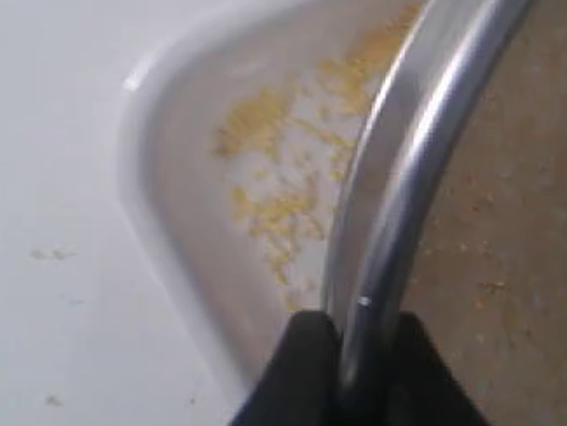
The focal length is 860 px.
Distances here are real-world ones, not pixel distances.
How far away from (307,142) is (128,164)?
0.116ft

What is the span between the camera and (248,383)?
0.18 metres

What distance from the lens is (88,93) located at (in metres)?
0.17

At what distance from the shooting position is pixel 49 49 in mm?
163

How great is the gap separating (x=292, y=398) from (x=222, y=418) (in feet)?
0.32

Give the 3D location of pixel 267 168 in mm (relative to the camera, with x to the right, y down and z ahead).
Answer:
(-3, -9, 172)

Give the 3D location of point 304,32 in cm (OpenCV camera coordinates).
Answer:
(0.4, -3.5, 16.5)

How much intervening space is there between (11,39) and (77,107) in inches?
0.67

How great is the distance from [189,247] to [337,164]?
0.03 metres

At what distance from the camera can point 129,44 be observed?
16.5 cm

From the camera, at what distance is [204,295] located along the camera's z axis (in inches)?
6.98

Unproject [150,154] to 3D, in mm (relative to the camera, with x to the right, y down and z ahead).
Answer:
(-26, -12, 170)

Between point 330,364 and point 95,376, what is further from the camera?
point 95,376

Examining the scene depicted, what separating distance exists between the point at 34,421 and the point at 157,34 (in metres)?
0.08

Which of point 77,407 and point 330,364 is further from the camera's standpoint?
point 77,407

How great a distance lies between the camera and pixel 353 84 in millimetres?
169

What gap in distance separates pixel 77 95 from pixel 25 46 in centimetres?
1.3

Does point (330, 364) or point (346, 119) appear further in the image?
point (346, 119)

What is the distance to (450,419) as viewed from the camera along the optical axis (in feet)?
0.29

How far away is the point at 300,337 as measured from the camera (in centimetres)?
10.8

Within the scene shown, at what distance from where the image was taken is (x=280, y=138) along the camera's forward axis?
170 mm
